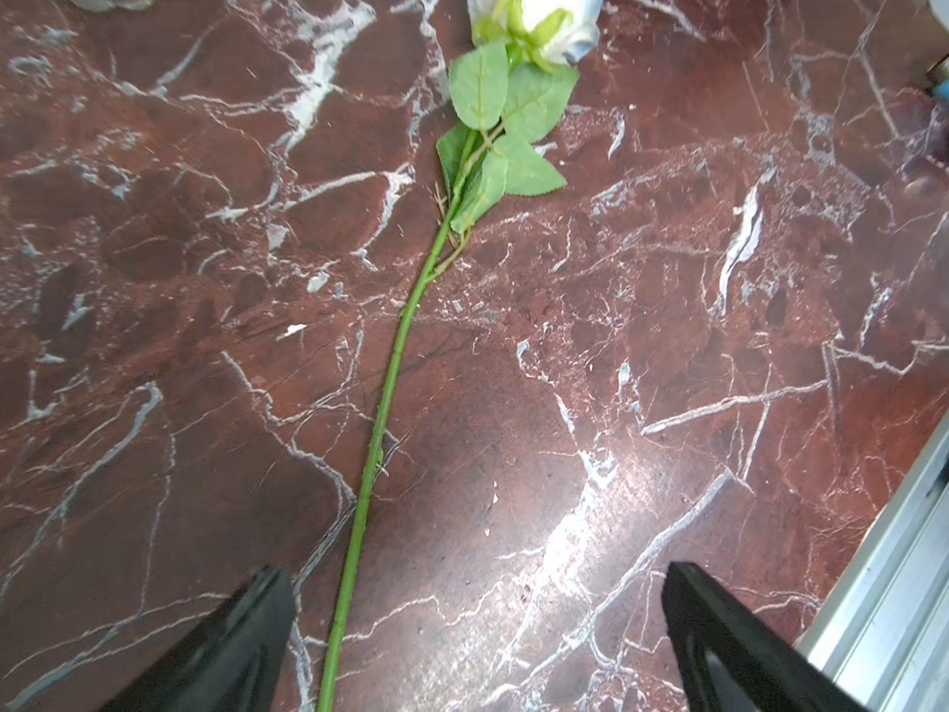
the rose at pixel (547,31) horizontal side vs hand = right
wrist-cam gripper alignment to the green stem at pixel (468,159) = 0.005 m left, 0.078 m up
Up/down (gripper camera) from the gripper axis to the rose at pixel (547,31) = up
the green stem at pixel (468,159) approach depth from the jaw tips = 0.192 m
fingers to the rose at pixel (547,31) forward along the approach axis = 0.212 m
